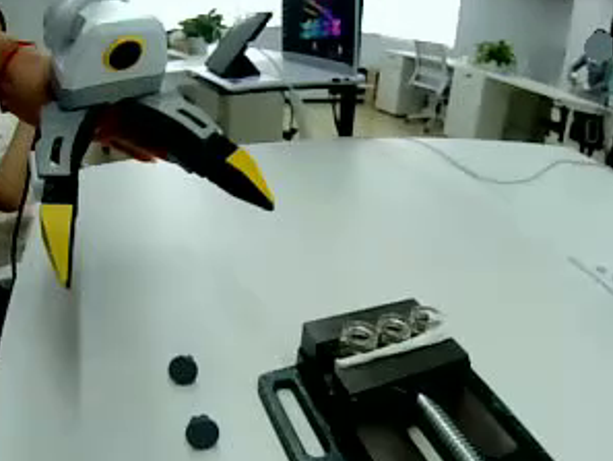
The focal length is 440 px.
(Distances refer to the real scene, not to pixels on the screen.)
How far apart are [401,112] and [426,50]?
70.4 centimetres

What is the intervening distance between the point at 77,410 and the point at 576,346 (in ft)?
1.220

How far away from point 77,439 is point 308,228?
30.1 centimetres

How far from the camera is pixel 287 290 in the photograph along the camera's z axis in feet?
1.145

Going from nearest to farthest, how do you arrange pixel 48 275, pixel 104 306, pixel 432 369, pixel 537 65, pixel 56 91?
1. pixel 432 369
2. pixel 56 91
3. pixel 104 306
4. pixel 48 275
5. pixel 537 65

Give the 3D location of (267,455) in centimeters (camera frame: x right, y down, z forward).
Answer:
(-2.2, 11.8, 20.9)

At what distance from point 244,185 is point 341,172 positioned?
1.095ft

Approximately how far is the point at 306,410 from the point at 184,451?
0.074 metres

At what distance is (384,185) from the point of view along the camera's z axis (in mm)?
578

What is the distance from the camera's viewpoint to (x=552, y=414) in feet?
0.780

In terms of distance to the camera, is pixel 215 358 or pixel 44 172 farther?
pixel 215 358

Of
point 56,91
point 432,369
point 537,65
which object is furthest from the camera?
point 537,65

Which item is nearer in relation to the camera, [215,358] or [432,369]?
[432,369]

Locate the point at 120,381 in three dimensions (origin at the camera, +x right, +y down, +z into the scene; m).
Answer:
(-0.119, 0.092, 0.248)

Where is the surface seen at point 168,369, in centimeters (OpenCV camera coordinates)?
(-9.0, 8.7, 26.2)

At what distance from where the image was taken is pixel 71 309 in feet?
1.016

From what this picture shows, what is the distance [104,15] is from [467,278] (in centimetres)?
36.1

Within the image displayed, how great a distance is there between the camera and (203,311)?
319mm

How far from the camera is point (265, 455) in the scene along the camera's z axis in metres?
0.209

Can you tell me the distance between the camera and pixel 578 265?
428mm

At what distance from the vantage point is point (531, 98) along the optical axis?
337.1 cm

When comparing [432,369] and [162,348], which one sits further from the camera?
[162,348]

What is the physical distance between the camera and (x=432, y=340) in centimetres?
23.2
